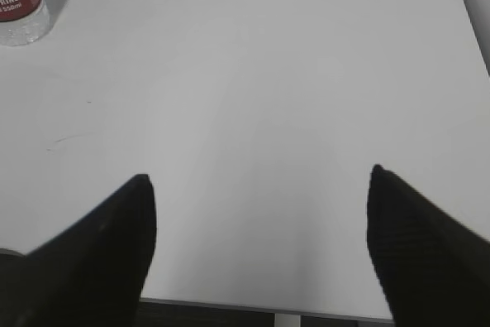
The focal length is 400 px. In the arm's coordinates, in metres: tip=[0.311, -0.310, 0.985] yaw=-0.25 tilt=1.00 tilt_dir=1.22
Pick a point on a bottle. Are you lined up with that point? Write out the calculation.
Bottle: pixel (25, 16)
Going straight down, the gripper lands at: (210, 302)
Error right in the image ≈ -0.195 m
Error up in the image ≈ 0.253 m
Image right, in the arm's axes = (cos(yaw), sin(yaw)) = (cos(-0.25), sin(-0.25)) = (0.969, -0.247)
Image up, in the arm's axes = (-sin(yaw), cos(yaw)) = (0.247, 0.969)
Move = error right × image right + error up × image up = -0.195 × (0.969, -0.247) + 0.253 × (0.247, 0.969) = (-0.126, 0.293) m
Target = tip + move = (0.311, -0.310) + (-0.126, 0.293) = (0.185, -0.017) m
Distance to move = √((-0.126)² + 0.293²) = 0.319 m
Lined up (within 0.02 m)? 0.319 ≥ 0.02, so no
